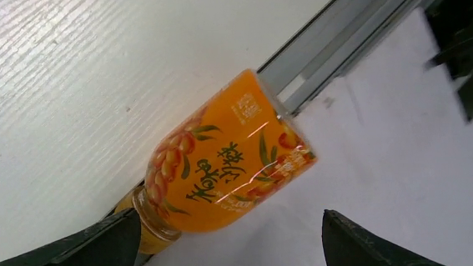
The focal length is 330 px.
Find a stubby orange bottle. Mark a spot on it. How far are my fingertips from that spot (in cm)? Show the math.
Where the fingertips would meet: at (229, 216), depth ≈ 14.9 cm
Stubby orange bottle: at (237, 151), depth ≈ 15.1 cm
Ahead = object depth - fingertip depth = 15.1 - 14.9 = 0.2 cm
Right of the fingertips ≈ 0.3 cm
Down from the fingertips ≈ -3.0 cm
Total distance = √(ahead² + right² + down²) = √(0.2² + 0.3² + (-3.0)²) = 3.0 cm
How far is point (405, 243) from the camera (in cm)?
29.1
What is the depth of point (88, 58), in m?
0.18
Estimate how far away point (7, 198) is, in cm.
17.7
